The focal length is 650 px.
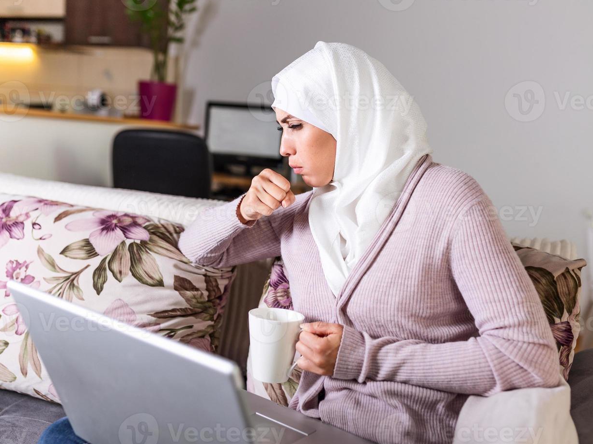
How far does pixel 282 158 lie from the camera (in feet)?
13.4

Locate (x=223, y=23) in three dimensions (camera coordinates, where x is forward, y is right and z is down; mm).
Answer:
(4503, -505, -1365)

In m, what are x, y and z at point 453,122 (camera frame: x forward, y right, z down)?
(3.63, 0.87, -0.55)

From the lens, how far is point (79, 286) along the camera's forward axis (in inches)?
54.5

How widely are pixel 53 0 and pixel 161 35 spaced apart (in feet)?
2.58

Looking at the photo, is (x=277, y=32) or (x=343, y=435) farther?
(x=277, y=32)

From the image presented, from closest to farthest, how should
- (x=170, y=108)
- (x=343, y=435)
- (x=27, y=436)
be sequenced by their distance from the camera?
(x=343, y=435), (x=27, y=436), (x=170, y=108)

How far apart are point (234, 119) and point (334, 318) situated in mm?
3291

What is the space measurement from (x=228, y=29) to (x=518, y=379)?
12.9ft

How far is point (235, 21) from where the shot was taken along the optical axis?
444 centimetres

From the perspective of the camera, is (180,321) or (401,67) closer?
(180,321)

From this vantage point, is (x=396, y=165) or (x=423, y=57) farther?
(x=423, y=57)

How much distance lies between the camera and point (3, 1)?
4.71 m

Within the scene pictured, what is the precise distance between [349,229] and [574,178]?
8.35 ft

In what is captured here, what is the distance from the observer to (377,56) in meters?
3.88

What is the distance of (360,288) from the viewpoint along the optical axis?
1130 millimetres

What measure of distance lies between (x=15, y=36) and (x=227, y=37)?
5.34 feet

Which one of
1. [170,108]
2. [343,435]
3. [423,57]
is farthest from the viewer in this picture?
[170,108]

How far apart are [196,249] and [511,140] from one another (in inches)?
99.9

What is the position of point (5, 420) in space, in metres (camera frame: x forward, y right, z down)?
(1.31, -0.59, 0.40)

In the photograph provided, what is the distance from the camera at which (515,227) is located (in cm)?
353

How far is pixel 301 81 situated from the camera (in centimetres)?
120

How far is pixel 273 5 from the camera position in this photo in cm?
424
